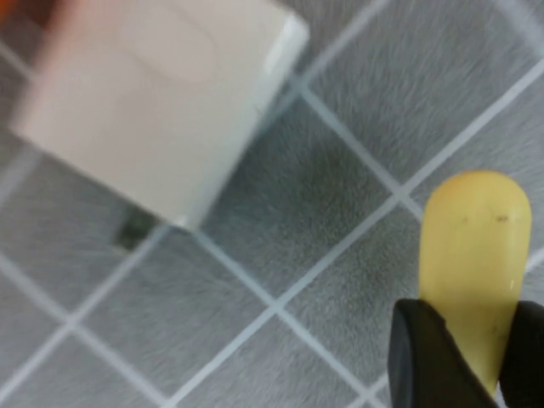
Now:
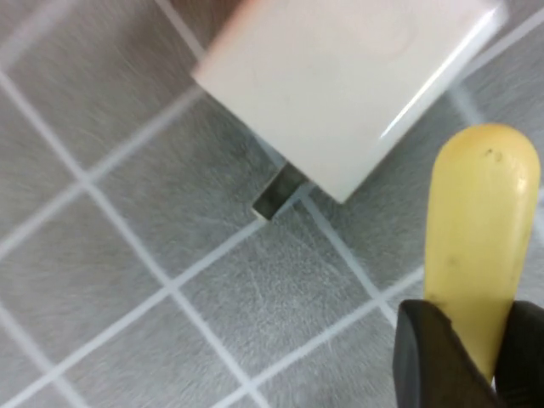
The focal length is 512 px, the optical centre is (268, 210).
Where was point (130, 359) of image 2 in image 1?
[49, 395]
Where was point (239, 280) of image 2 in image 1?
[136, 306]
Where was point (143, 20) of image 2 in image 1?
out of view
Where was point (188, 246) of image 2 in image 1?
[79, 282]
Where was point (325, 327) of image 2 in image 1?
[229, 341]
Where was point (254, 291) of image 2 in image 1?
[153, 315]
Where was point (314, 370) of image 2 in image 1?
[225, 382]
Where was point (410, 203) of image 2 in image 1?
[287, 209]
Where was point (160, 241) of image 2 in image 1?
[51, 281]
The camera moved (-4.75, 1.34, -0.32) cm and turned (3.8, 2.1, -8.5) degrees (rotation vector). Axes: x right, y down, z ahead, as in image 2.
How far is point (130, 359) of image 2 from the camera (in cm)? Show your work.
In image 1: (49, 395)
Lens distortion: small
With the camera's turn undone = (49, 395) rotated by (-3.8, -2.1, 8.5) degrees = (-8, 400)
Shift in x = -8 - 130 = -138 px
Pixels from centre = -8 - 268 = -276 px
Depth = (focal length · move right - pixels from centre · move ahead) / shift = (512 · (-4.75) - (-276) · (-0.32)) / (-138) = (-2432 - 88.32) / (-138) = -2520.32 / (-138) = 18.3 cm
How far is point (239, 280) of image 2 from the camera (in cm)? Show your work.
In image 1: (136, 306)
Lens distortion: small
With the camera's turn undone = (136, 306) rotated by (-3.8, -2.1, 8.5) degrees = (98, 320)
Shift in x = 98 - 239 = -141 px
Pixels from centre = 98 - 268 = -170 px
Depth = (focal length · move right - pixels from centre · move ahead) / shift = (512 · (-4.75) - (-170) · (-0.32)) / (-141) = (-2432 - 54.4) / (-141) = -2486.4 / (-141) = 17.6 cm
